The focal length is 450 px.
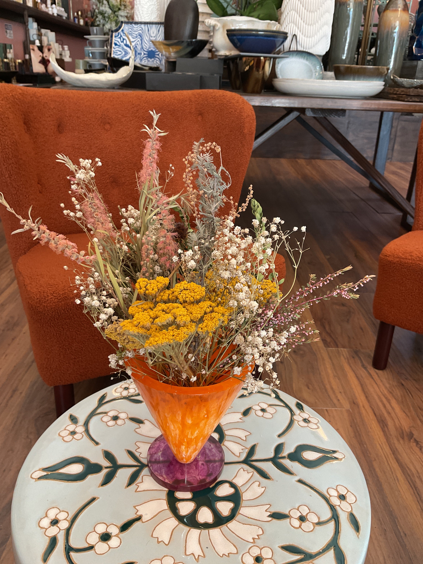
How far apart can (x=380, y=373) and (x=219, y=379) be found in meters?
1.09

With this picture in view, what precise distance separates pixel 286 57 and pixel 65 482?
2081mm

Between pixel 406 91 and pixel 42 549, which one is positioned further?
pixel 406 91

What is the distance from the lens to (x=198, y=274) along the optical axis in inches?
20.0

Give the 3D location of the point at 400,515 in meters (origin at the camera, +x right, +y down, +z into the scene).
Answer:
(0.42, 0.52, 1.00)

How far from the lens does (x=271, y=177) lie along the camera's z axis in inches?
157

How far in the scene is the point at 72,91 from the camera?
1.33 meters

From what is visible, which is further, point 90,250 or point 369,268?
point 369,268

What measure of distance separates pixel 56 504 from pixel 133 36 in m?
2.12

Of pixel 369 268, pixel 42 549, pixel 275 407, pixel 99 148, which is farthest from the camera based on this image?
pixel 369 268

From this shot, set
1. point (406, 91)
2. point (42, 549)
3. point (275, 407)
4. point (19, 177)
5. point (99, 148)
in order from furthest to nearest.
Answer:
point (406, 91), point (99, 148), point (19, 177), point (275, 407), point (42, 549)

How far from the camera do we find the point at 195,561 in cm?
51

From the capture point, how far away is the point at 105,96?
135cm

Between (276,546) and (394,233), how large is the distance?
8.33 ft

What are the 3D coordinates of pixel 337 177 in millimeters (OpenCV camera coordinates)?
(1141, -946, 4070)

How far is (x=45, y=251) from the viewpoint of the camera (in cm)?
120

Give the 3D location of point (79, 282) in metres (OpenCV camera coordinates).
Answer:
(-0.16, 0.00, 0.53)

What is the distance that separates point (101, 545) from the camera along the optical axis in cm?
52

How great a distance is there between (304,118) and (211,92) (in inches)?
89.5

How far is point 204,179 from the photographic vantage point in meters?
0.49

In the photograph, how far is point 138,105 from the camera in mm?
1367

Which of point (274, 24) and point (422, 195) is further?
point (274, 24)

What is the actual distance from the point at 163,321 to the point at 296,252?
6.81 ft
